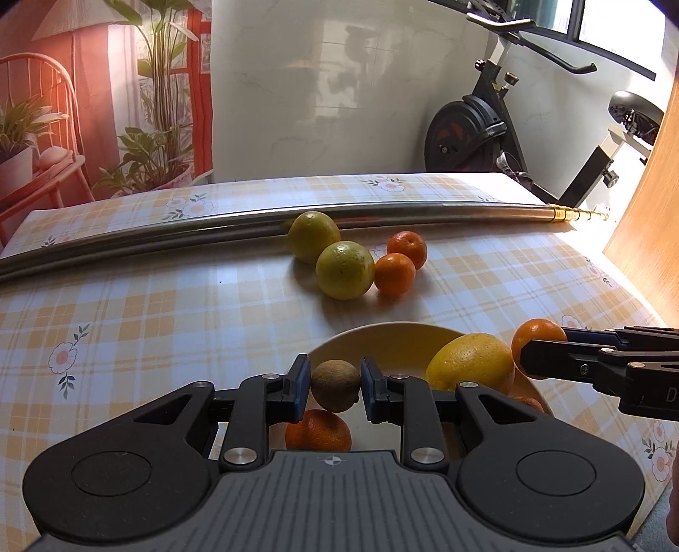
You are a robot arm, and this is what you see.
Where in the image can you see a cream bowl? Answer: (x=382, y=339)
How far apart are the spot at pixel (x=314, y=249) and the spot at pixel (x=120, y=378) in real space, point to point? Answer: ~19.2 centimeters
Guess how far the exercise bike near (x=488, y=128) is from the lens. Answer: Roughly 96.9 centimeters from the viewpoint.
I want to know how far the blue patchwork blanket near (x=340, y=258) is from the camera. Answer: This image doesn't seem to have a blue patchwork blanket in it.
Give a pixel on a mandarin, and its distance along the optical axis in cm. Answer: (x=318, y=431), 15.0 centimeters
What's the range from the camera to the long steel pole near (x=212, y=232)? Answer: That's 28.9 centimeters.
